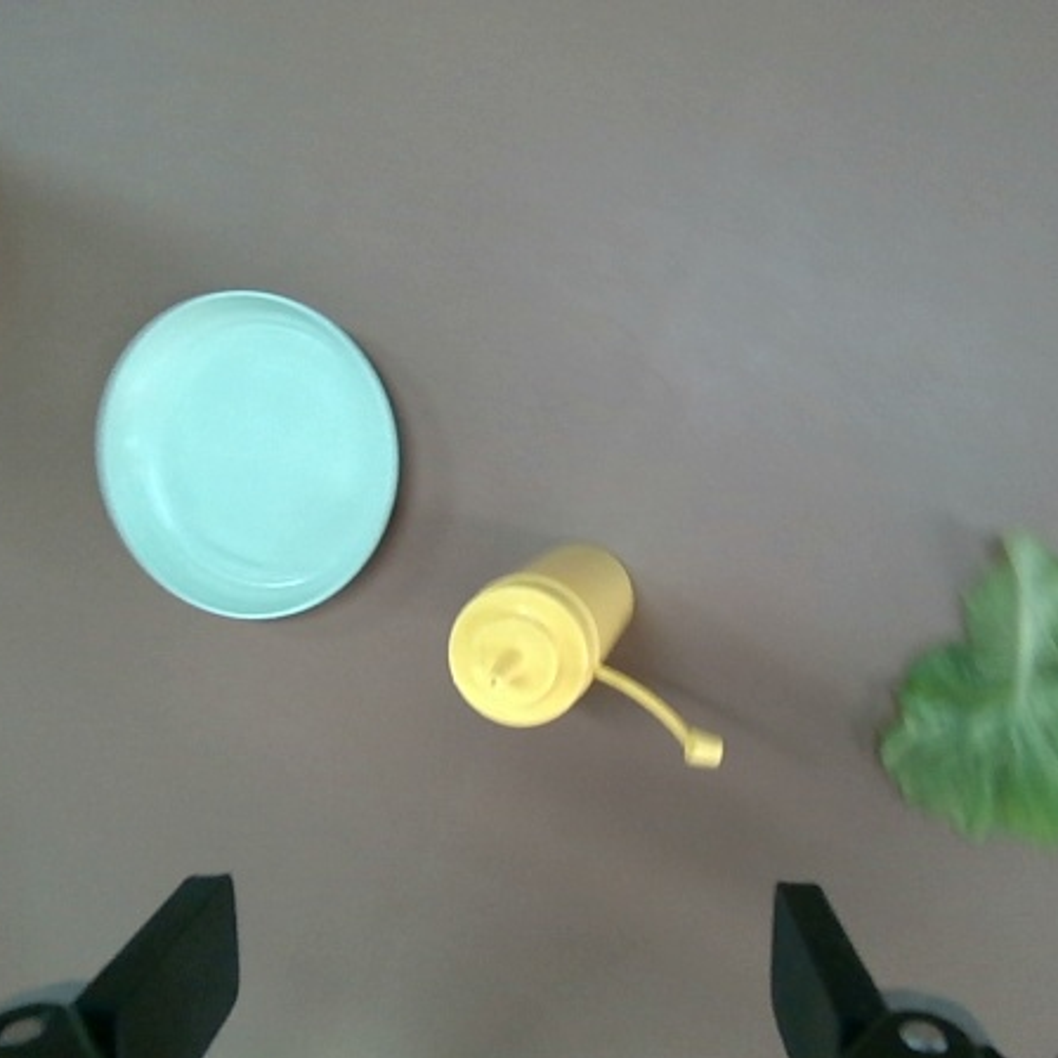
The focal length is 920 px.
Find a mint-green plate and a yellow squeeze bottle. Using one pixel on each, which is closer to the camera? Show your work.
Mint-green plate: at (246, 426), depth ≈ 57.2 cm
Yellow squeeze bottle: at (530, 643), depth ≈ 38.2 cm
Comparison: 38.2 < 57.2
Closer: yellow squeeze bottle
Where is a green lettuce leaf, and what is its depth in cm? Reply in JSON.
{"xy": [990, 745], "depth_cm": 49.8}
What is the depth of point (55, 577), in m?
0.62
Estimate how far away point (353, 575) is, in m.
0.55
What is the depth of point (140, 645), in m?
0.62
